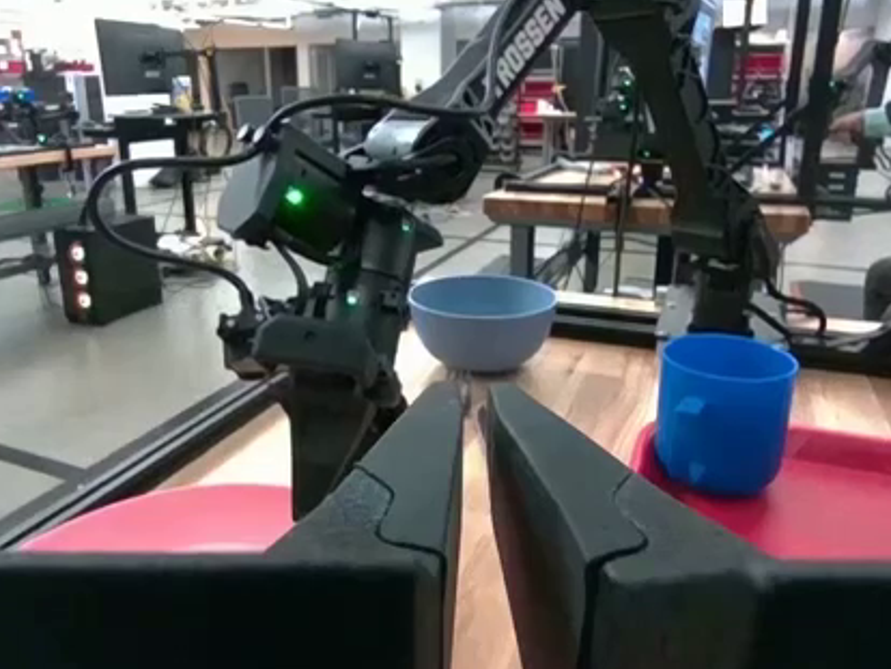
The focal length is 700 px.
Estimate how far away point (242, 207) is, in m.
0.41
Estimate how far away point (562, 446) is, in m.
0.08
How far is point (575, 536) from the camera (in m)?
0.07
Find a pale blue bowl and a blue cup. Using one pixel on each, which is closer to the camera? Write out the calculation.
Pale blue bowl: pixel (496, 334), depth: about 66.0 cm
Blue cup: pixel (706, 457), depth: about 46.0 cm
Comparison: 46.0 < 66.0
Closer: blue cup
